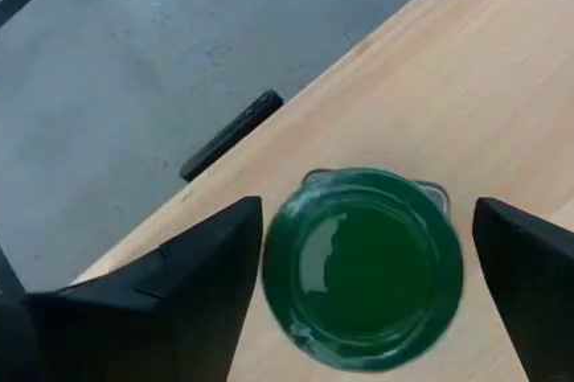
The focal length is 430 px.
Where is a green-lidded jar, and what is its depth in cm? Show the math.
Position in the image: (363, 276)
Opposite edges: (262, 269), (462, 269)
Apparent span = 462 − 262 = 200 px
Actual span ≈ 4.4 cm
Depth = focal length × actual span ÷ apparent span = 430 × 4.4 ÷ 200 = 9.5 cm
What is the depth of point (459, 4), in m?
0.198
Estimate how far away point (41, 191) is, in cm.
125.7
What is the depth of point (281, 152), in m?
0.207
